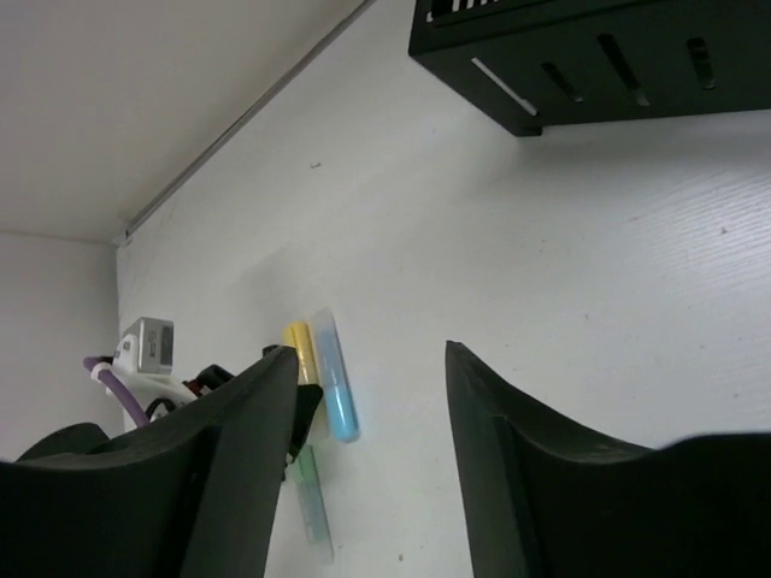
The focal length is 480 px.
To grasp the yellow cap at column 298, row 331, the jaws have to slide left.
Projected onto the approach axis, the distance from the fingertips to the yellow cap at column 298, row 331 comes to 0.185 m.
